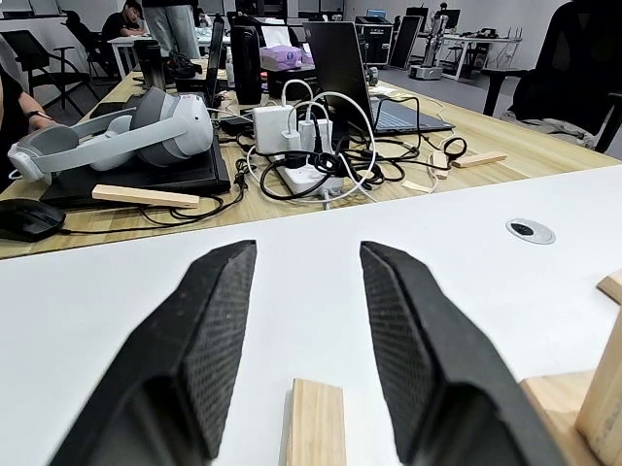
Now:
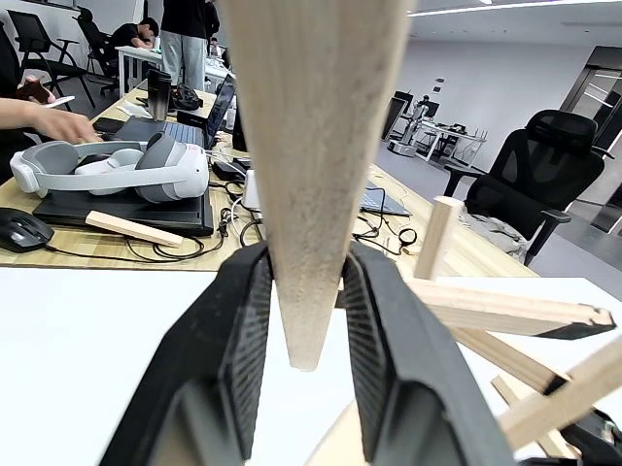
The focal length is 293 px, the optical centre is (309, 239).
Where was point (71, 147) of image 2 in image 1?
[67, 128]
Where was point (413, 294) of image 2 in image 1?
on the gripper
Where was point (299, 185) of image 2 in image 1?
moved
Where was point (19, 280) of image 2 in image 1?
[37, 267]
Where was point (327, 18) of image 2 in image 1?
out of view
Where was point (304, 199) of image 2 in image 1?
moved
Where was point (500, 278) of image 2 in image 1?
[579, 172]
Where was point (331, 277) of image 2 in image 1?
moved
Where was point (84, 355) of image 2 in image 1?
[111, 330]
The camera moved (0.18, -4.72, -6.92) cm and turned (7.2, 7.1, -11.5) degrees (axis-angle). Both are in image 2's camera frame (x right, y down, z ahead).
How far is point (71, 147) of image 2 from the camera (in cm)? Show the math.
Same point in image 1: (67, 128)
Lens distortion: small
Corrected for the turn = (67, 128) rotated by (-7.2, -7.1, 11.5) degrees = (41, 107)
Parallax in y = 107 − 147 = -40 px
Pixels from centre = 107 − 239 = -132 px
Depth = (focal length × move down − pixels from centre × move ahead) / parallax = (293 × (-4.72) − (-132) × (-6.92)) / (-40) = (-1382.96 − 913.44) / (-40) = -2296.4 / (-40) = 57.4 cm
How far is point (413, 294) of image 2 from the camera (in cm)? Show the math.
Same point in image 1: it moves with the camera, so can't triangulate
Depth ≈ 6.8 cm
